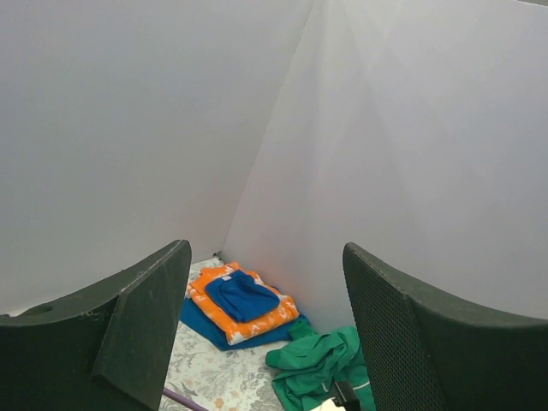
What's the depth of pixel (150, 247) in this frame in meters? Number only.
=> 0.983
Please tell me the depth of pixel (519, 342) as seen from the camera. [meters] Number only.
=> 0.045
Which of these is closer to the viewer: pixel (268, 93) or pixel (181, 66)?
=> pixel (181, 66)
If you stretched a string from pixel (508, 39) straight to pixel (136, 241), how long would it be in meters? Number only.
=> 0.972
